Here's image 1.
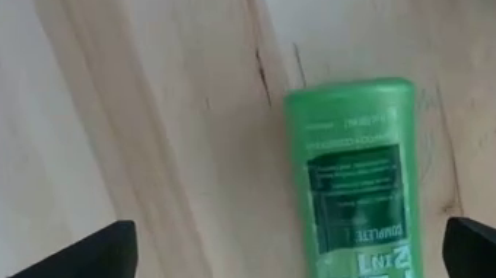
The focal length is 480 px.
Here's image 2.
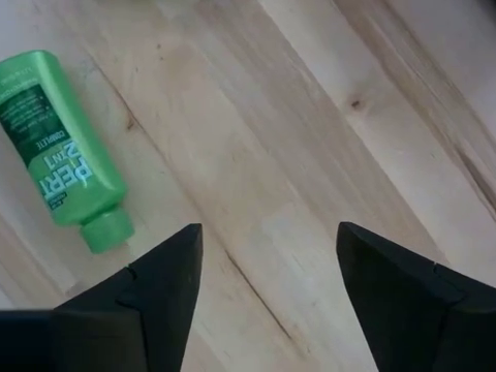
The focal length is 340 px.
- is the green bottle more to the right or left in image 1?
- Right
